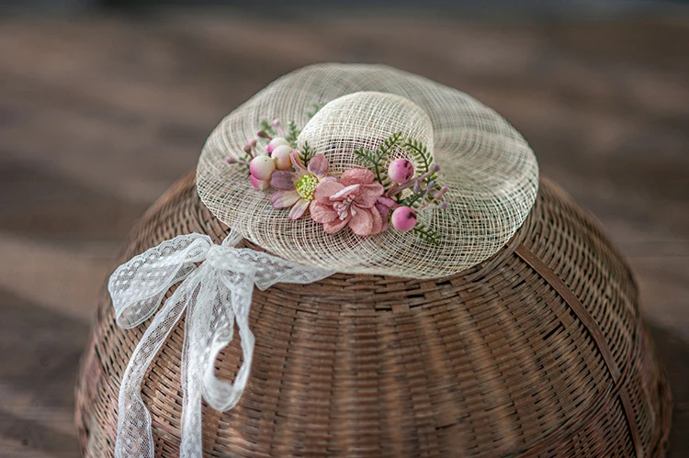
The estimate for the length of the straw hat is 20.1 cm.
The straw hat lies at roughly 69.4 cm from the camera.
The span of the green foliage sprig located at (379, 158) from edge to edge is 1.9 cm.
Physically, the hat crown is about 7.7 cm in length.
